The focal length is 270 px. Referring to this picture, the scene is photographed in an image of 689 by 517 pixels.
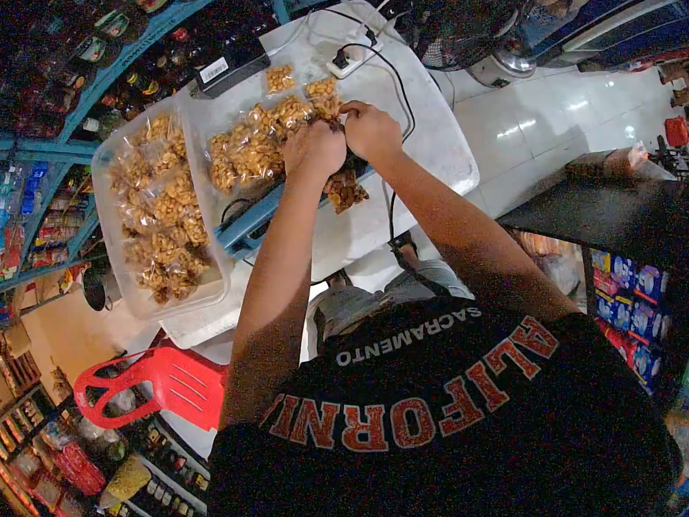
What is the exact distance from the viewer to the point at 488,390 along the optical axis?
127 mm

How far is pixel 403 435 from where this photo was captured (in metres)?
0.13

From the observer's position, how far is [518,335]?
141 mm

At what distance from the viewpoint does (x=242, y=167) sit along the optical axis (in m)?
0.41

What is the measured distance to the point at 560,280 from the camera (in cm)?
83.2

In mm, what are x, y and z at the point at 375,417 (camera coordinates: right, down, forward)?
(18, 97, 146)

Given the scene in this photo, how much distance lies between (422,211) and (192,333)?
50.3 centimetres

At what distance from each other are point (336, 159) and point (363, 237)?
0.608ft

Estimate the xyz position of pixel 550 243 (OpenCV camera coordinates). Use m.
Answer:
(0.784, -0.060, 0.821)

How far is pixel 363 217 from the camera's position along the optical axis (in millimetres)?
455

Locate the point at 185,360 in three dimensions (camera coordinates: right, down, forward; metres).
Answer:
(-0.660, 0.417, 0.931)

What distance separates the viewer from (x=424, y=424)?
0.442 feet

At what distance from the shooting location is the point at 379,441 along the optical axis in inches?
5.33

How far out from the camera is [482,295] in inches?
9.68
